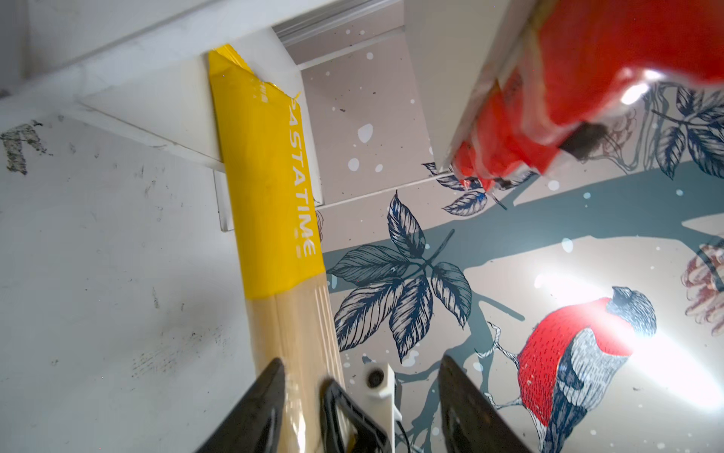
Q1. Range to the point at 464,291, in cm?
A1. 49.8 cm.

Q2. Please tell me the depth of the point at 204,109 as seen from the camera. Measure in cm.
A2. 16.0 cm.

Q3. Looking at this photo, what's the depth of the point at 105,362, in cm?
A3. 21.6 cm.

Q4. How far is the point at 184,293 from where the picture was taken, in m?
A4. 0.302 m.

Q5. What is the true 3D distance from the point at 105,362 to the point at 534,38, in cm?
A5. 35.7 cm.

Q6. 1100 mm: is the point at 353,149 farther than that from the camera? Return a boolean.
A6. False

